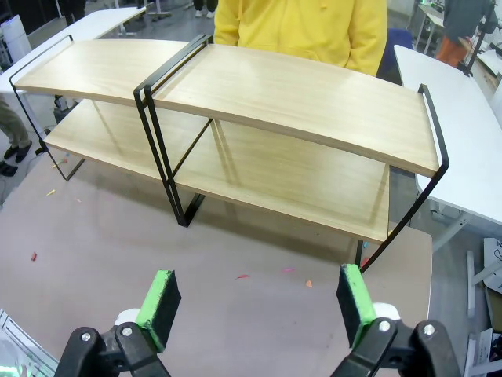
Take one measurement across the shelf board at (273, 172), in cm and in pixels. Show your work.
Physical span ≈ 39.6 cm
Opposite edges: (192, 150), (389, 205)
Span in pixels = √((389 - 192)² + (205 - 150)²) = 205 px
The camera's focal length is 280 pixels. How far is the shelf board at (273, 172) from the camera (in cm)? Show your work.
Depth = focal length · physical span / span in pixels = 280 · 39.6 / 205 = 54.1 cm
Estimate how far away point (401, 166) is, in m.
0.313
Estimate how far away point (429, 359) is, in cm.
6.8
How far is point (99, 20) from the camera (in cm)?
155.0
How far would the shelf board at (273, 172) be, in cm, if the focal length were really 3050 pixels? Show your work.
Depth = focal length · physical span / span in pixels = 3050 · 39.6 / 205 = 589.2 cm
